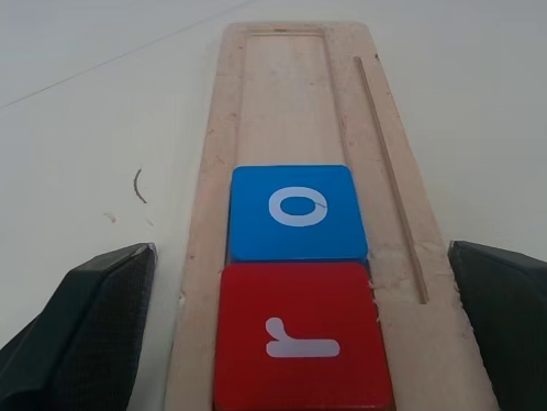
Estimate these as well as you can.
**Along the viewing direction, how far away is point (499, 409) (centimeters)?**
7.7 cm

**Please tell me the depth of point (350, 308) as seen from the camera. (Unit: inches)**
3.3 in

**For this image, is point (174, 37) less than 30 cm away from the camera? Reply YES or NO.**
YES

